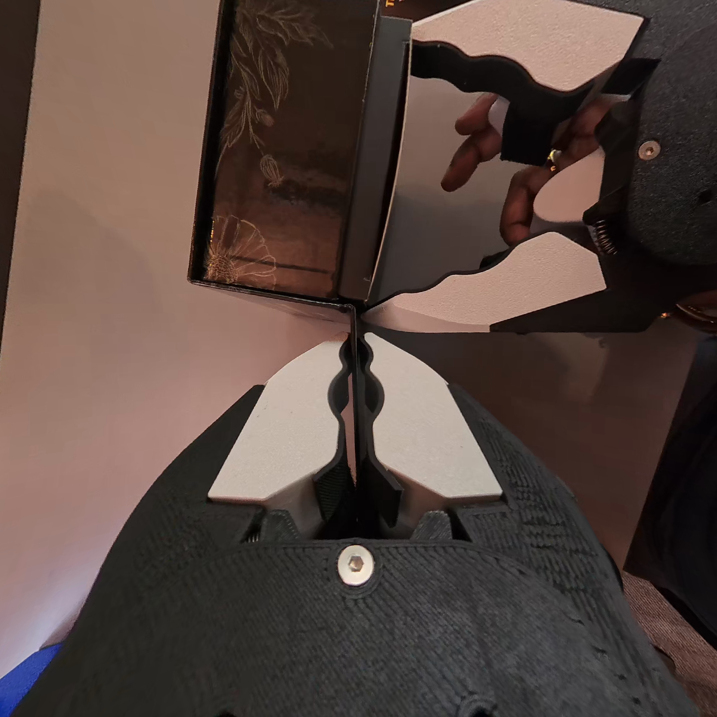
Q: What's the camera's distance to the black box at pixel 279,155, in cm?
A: 11
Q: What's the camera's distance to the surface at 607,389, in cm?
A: 23
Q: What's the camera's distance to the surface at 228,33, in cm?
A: 11
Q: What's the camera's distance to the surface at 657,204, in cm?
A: 10
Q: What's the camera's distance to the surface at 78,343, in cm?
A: 27
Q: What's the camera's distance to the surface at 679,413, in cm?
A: 25
